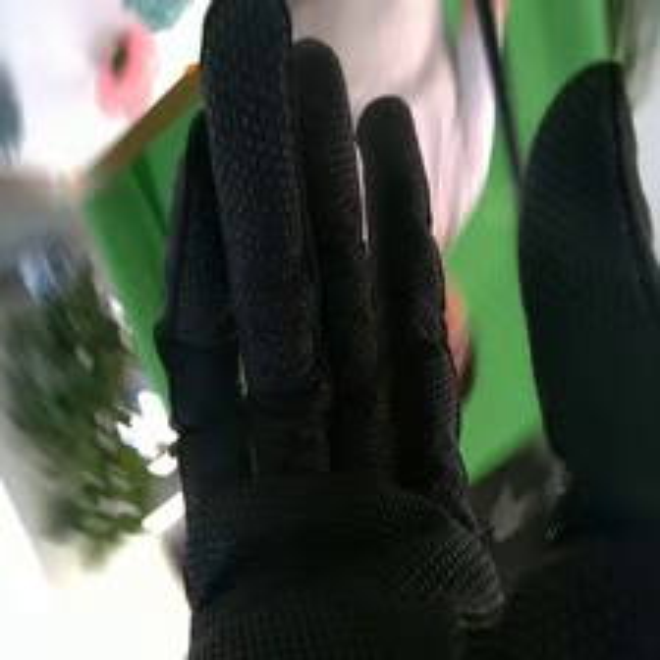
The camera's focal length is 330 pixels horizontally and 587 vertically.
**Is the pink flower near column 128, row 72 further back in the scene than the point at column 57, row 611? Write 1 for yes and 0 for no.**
0

